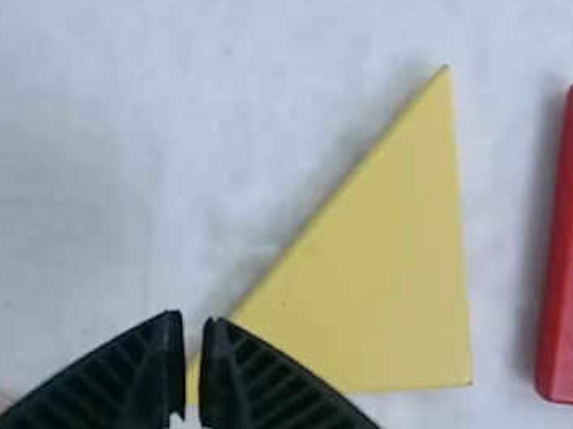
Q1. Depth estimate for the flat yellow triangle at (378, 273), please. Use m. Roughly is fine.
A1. It's 0.17 m away.

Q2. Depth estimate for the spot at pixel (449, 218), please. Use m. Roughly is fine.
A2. It's 0.17 m away.

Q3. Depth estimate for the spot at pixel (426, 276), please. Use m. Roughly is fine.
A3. It's 0.17 m away.

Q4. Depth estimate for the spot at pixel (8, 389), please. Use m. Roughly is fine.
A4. It's 0.18 m away.

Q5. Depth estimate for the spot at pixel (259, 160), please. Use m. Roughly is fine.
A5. It's 0.17 m away.

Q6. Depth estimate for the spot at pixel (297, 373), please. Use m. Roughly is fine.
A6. It's 0.11 m away.

